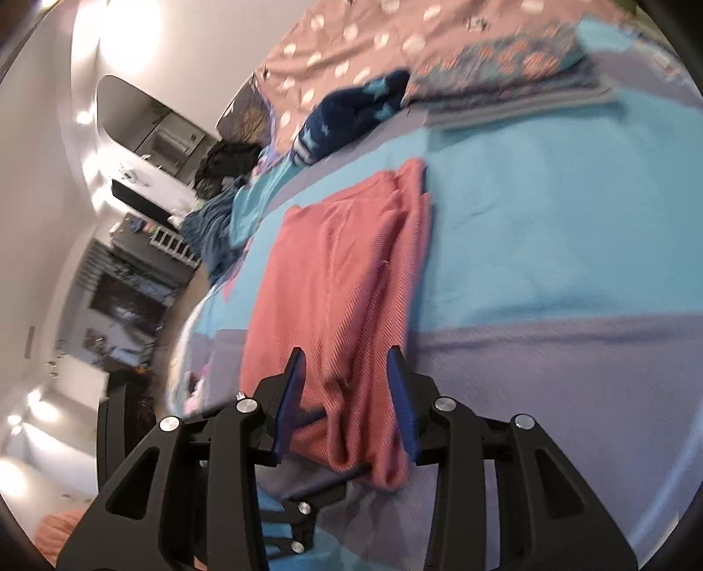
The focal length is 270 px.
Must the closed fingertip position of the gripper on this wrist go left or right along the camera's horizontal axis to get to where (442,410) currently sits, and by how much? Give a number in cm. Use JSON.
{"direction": "right", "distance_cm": 2.8}

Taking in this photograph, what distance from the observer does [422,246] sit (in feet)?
0.652

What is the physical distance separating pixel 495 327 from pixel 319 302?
13.9 centimetres

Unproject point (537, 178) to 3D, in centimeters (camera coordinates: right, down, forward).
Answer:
(14.0, -8.0, 15.3)

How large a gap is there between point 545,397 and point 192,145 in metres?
4.505

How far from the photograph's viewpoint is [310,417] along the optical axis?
165mm

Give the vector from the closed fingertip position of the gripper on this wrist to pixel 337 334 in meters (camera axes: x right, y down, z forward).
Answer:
(-0.008, -0.005, 0.044)

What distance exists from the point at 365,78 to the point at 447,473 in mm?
890

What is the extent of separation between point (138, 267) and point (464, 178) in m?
5.126

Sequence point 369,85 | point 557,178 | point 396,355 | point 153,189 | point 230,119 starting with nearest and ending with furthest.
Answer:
point 396,355 < point 557,178 < point 369,85 < point 230,119 < point 153,189

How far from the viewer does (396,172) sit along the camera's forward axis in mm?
259

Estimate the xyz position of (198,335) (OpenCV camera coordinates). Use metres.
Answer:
(-0.533, 0.175, 0.849)

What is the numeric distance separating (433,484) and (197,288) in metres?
4.157

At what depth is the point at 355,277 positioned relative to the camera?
0.198 metres

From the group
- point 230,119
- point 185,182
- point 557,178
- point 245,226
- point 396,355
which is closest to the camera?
point 396,355

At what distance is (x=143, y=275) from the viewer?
3797mm

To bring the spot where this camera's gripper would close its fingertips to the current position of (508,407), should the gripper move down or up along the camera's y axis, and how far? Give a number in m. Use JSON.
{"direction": "down", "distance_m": 0.028}

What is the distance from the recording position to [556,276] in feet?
0.405

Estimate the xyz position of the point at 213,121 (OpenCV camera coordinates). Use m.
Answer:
(-0.972, -1.187, 1.511)

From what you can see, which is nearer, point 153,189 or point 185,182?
point 153,189

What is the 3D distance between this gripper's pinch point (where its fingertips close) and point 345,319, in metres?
0.050

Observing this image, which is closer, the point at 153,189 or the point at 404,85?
the point at 404,85

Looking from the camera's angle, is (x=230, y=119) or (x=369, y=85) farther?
(x=230, y=119)

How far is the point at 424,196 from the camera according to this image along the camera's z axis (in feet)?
0.717

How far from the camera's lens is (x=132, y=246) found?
3.413 m

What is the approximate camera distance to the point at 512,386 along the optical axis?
11.8 centimetres

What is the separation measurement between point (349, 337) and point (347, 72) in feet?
3.175
